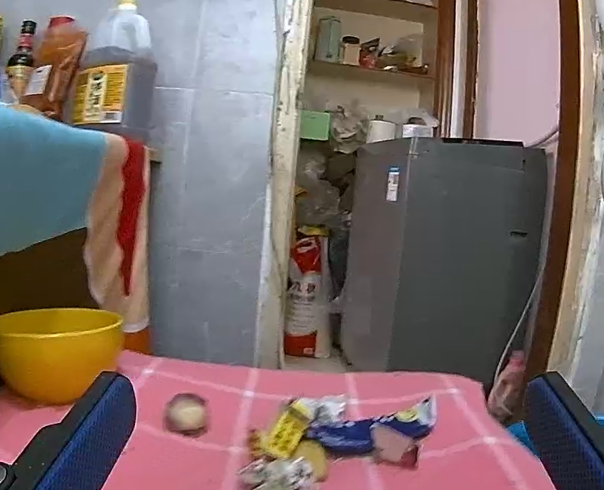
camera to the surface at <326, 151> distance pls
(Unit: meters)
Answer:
That's 1.94 m.
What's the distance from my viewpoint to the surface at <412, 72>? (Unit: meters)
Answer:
The surface at <412, 72> sits about 2.09 m away.
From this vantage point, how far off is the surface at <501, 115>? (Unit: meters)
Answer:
It's about 1.68 m away.
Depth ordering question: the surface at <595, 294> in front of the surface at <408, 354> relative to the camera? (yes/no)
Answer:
yes
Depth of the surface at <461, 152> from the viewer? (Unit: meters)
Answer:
Its depth is about 1.25 m.
